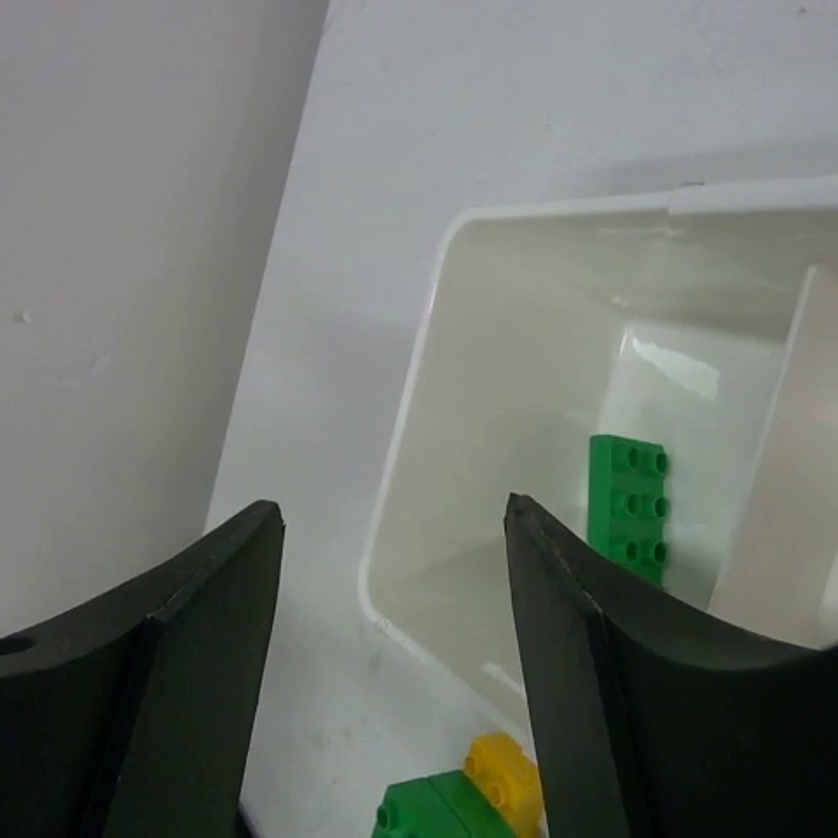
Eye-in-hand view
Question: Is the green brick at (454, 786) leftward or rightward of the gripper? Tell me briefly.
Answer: The green brick at (454, 786) lies to the gripper's right.

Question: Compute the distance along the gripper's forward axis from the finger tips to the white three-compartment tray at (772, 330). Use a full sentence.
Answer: Ignoring sideways offset, the white three-compartment tray at (772, 330) is ahead of the fingertips along the gripper's pointing direction by 8.8 centimeters.

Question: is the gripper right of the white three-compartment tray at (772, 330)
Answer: No.

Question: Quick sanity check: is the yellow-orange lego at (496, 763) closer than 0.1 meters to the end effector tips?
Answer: No.

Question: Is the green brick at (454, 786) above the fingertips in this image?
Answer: No.

